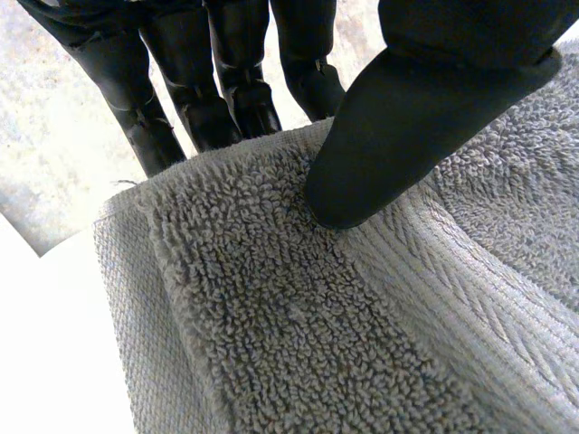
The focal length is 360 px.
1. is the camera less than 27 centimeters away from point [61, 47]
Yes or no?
no
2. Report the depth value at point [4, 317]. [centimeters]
38.3 centimeters
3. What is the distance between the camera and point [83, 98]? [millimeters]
500 millimeters
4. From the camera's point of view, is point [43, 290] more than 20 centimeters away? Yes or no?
yes
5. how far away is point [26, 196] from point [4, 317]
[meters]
0.213 meters
